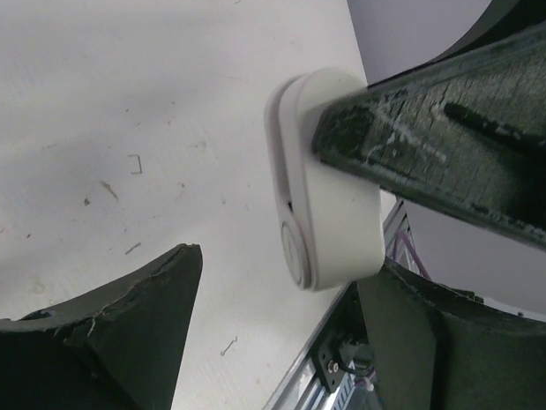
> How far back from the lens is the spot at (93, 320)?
The camera is 6.9 cm from the spot at (93, 320).
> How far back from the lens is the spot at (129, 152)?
The camera is 23.0 cm from the spot at (129, 152).
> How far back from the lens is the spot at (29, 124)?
The camera is 18.6 cm from the spot at (29, 124).
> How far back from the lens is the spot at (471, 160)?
The camera is 8.9 cm from the spot at (471, 160).
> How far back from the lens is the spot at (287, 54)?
The camera is 39.3 cm from the spot at (287, 54).
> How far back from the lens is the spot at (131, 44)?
The camera is 23.9 cm from the spot at (131, 44).
